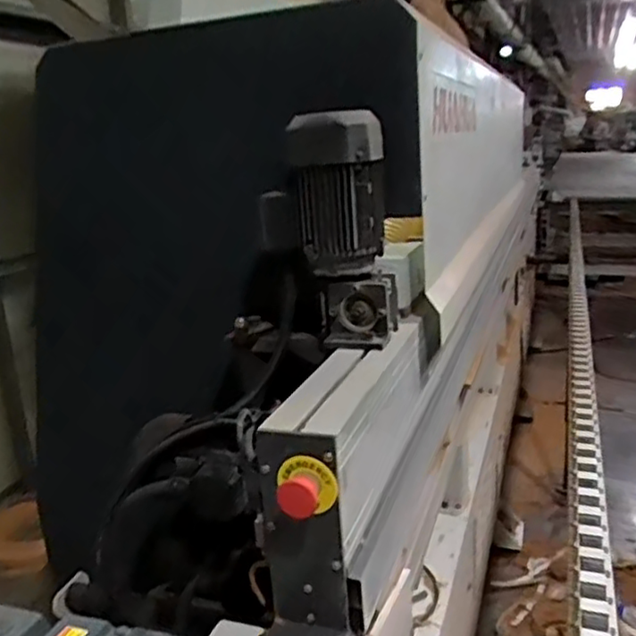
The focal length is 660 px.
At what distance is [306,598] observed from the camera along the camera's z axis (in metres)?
0.661

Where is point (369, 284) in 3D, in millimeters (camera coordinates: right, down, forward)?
(68, -44, 872)

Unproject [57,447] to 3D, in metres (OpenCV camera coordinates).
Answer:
(-0.553, 0.276, 1.405)

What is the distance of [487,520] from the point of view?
2106 millimetres

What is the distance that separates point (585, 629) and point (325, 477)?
0.332 metres

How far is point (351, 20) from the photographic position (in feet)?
2.994

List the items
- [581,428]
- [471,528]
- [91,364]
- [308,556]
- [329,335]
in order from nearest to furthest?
[308,556] < [329,335] < [581,428] < [91,364] < [471,528]

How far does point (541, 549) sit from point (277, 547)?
2.086 meters

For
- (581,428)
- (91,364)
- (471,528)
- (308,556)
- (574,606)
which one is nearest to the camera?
(308,556)

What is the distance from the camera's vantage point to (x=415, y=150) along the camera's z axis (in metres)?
0.930

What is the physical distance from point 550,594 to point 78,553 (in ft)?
4.980

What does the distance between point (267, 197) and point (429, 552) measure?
84.4 centimetres

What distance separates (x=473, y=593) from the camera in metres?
1.592

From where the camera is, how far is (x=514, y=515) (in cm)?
256.2

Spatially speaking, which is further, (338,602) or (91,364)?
(91,364)

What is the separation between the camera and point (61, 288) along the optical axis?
4.185 feet

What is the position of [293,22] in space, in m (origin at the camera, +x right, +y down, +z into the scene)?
(-0.038, -0.454, 1.018)

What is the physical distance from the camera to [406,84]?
0.932 meters

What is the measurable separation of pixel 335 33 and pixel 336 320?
1.341ft

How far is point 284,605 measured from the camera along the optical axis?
2.213 ft

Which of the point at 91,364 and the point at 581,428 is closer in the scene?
the point at 581,428

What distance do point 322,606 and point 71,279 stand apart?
0.838 metres
